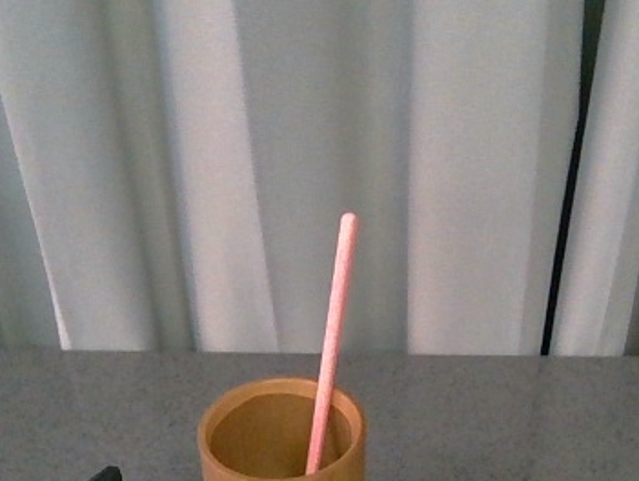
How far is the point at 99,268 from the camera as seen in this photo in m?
0.63

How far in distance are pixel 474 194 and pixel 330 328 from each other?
0.25m

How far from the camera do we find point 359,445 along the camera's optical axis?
13.11 inches

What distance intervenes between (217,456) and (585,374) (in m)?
0.38

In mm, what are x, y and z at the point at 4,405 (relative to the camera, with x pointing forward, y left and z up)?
(592, 258, -135)

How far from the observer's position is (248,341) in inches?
25.86

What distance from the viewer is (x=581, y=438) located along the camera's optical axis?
0.53 metres

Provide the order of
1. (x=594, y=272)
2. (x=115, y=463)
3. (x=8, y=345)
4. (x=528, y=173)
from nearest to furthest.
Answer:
(x=115, y=463) < (x=528, y=173) < (x=594, y=272) < (x=8, y=345)

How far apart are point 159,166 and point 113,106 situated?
0.06 metres

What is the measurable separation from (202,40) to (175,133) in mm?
86

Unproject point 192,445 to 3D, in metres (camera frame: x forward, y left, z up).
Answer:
(0.534, 0.096, -0.154)

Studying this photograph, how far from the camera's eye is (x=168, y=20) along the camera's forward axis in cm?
54.9

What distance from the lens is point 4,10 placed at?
52.7cm

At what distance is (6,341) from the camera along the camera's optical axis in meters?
0.73

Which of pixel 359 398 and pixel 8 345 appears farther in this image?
pixel 8 345

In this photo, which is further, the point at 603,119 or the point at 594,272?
the point at 594,272

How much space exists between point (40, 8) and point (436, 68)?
0.920 ft

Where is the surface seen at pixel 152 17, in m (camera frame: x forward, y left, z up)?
(0.568, 0.124, 0.165)

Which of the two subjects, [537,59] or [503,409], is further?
[503,409]

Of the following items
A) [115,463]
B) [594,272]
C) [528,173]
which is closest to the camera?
[115,463]

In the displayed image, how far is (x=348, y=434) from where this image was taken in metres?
0.35

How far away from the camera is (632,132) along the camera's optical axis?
1.783ft

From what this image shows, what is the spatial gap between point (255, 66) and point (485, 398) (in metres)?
0.31
